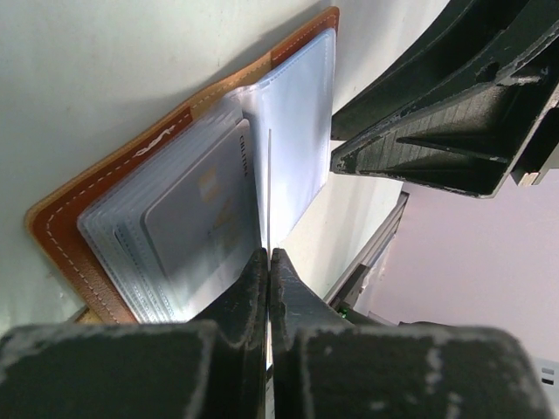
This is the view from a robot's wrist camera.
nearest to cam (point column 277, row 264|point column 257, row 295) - Point column 257, row 295
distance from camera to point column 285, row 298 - 0.092 m
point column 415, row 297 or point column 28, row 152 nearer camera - Point column 28, row 152
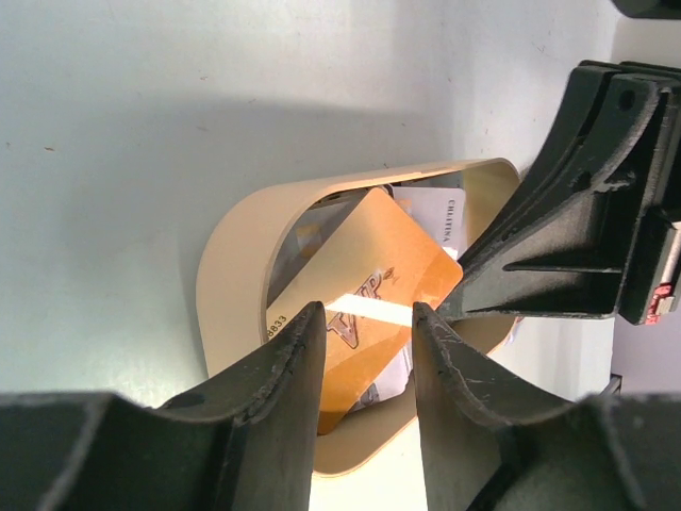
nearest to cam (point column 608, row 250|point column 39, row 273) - Point column 39, row 273
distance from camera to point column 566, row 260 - 0.193 m
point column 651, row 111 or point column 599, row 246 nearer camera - Point column 651, row 111
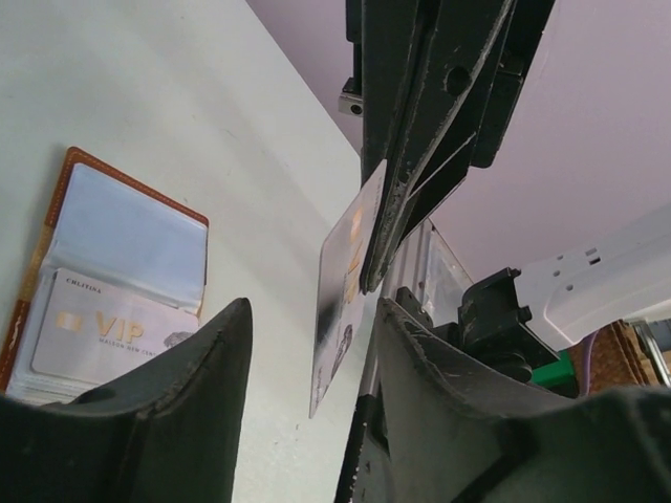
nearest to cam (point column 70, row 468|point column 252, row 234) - Point column 70, row 468
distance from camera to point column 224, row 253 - 0.337 m
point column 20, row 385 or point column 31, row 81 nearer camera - Point column 20, row 385
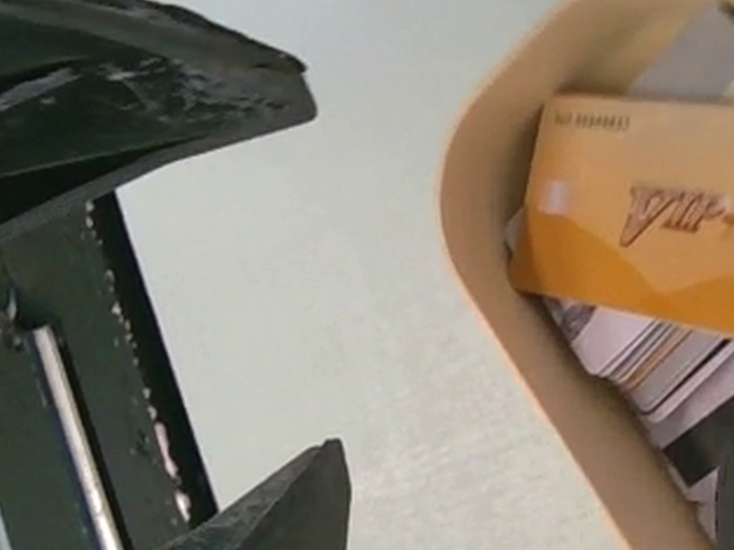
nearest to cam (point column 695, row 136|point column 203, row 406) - Point column 695, row 136
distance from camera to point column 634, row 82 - 0.257 m
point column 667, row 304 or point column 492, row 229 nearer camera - Point column 667, row 304
